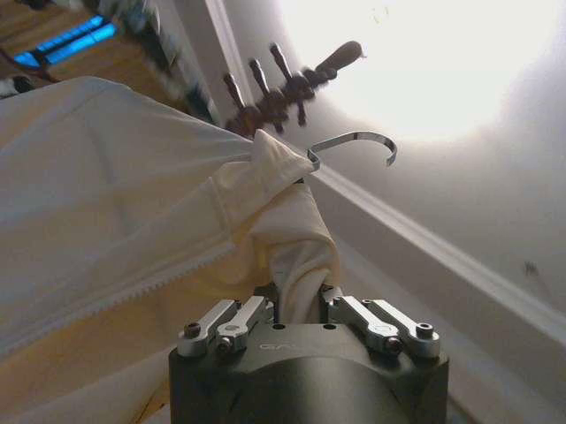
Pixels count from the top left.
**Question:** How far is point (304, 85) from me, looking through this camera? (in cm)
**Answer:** Looks like 100.6 centimetres.

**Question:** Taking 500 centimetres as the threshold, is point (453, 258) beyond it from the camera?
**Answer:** no

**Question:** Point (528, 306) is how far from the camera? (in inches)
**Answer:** About 85.5 inches from the camera.

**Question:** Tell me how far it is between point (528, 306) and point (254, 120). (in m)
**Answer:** Around 2.208 metres.

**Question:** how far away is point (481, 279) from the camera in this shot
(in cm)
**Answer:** It's 233.8 centimetres away.

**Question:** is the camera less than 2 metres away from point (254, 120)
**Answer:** yes

